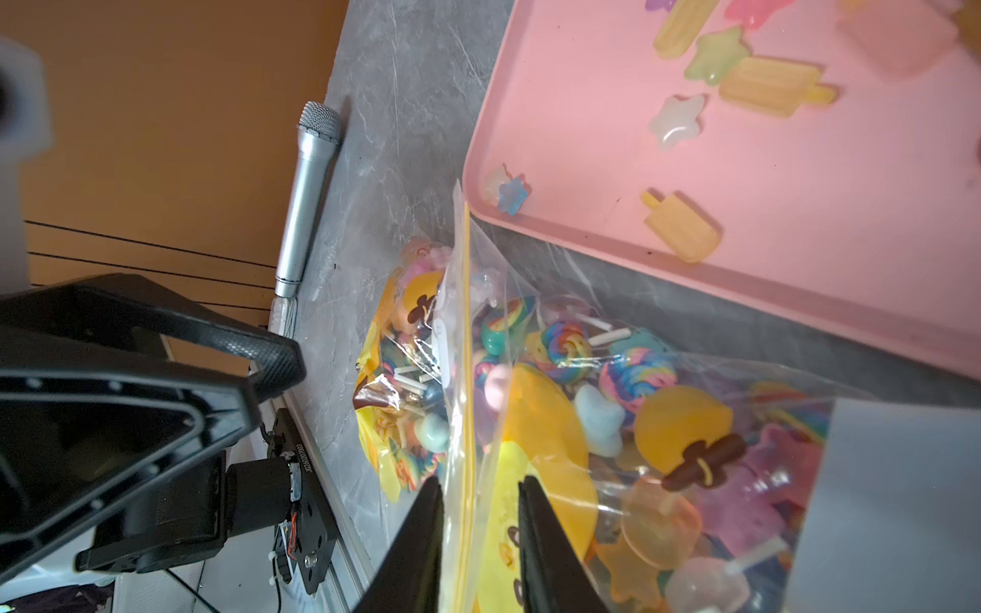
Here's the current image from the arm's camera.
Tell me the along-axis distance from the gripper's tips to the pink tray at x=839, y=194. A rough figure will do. 2 inches
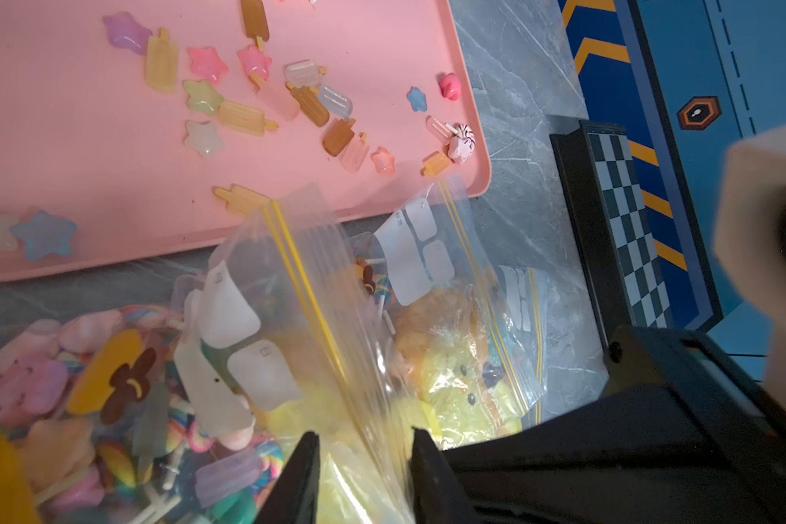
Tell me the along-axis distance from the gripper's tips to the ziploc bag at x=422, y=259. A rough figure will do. 5 inches
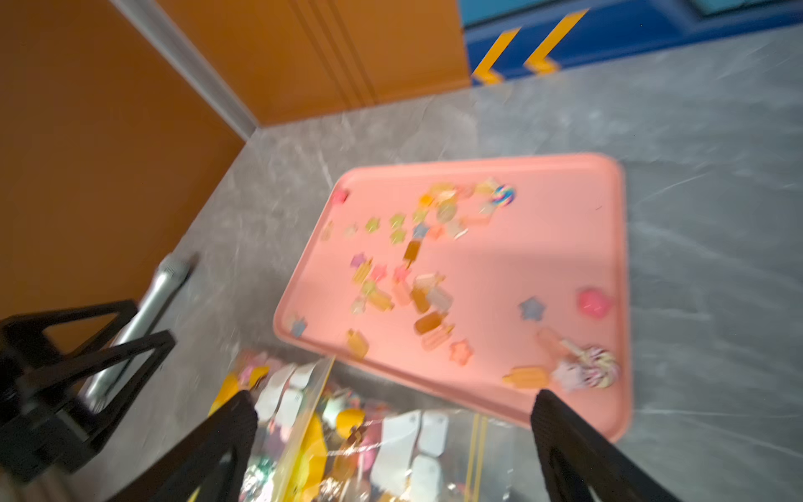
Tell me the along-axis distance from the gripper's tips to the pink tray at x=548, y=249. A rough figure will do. 8 inches
